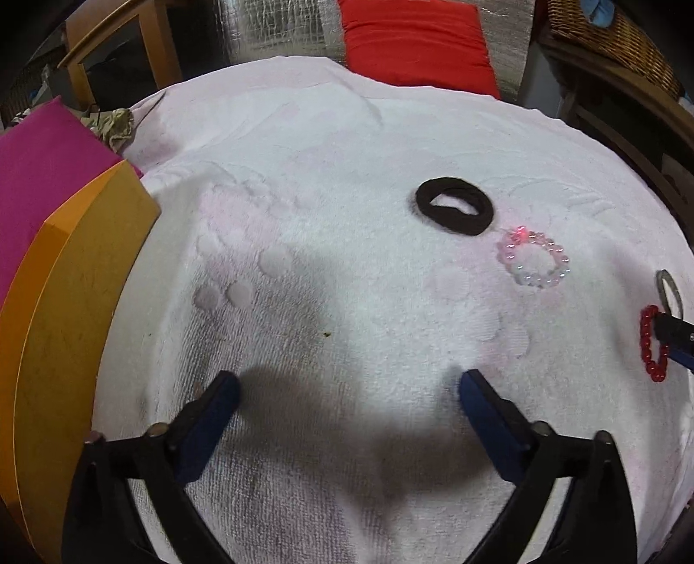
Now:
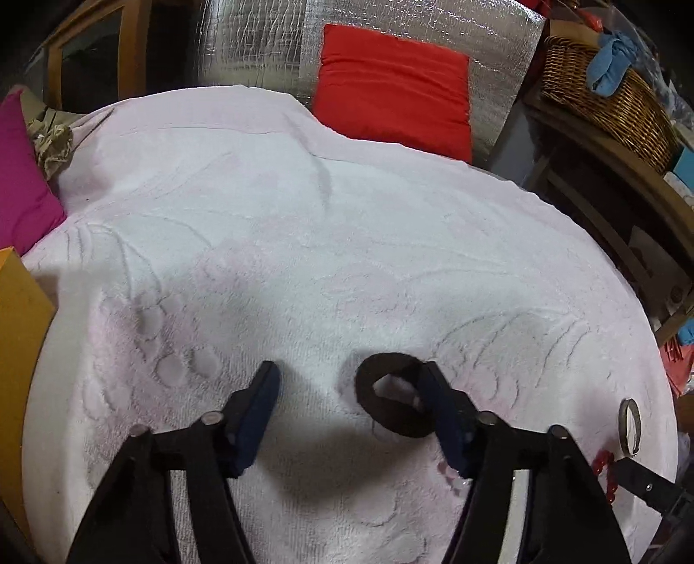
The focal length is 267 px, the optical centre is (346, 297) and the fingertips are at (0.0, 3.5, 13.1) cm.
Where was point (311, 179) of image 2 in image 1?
[363, 109]
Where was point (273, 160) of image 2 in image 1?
[328, 101]
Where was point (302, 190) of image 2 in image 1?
[357, 116]
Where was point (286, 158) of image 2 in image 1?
[339, 98]
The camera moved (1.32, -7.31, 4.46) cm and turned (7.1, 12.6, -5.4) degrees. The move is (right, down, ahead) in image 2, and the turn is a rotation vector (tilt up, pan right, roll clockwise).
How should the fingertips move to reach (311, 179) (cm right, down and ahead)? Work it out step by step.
In image 1: (363, 109)
Lens distortion: too large to triangulate
Depth by eye ≈ 23.3 cm
Right of the camera ≈ -3.3 cm
Down from the camera ≈ -11.1 cm
From the fingertips = (right, down, depth) - fingertips = (-3.3, -11.1, 23.3) - (0.0, 3.5, 13.1) = (-3.3, -14.6, 10.2) cm
Is that point where the fingertips would close? no
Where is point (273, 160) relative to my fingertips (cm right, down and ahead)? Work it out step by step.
In image 1: (328, 101)
Lens distortion: too large to triangulate
Depth by eye ≈ 24.8 cm
Right of the camera ≈ -7.7 cm
Down from the camera ≈ -14.6 cm
From the fingertips = (right, down, depth) - fingertips = (-7.7, -14.6, 24.8) - (0.0, 3.5, 13.1) = (-7.7, -18.1, 11.7) cm
Is that point where the fingertips would close? no
